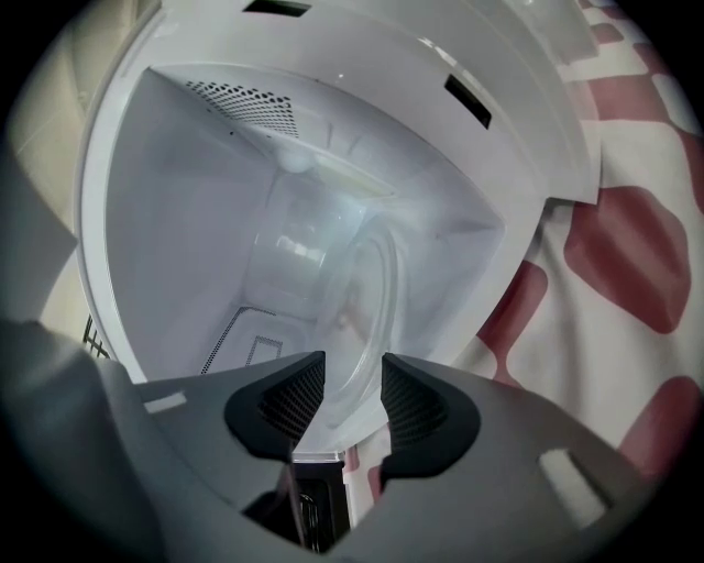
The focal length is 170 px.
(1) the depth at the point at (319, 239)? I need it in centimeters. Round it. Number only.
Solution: 31
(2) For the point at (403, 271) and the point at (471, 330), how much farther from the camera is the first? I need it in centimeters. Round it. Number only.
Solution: 6
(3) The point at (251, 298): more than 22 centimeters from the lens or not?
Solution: Yes
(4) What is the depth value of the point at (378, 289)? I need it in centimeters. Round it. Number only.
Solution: 19
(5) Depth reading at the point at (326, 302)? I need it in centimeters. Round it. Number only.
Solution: 35
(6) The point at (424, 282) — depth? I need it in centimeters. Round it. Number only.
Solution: 12
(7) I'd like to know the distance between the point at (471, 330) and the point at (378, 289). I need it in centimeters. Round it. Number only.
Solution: 11
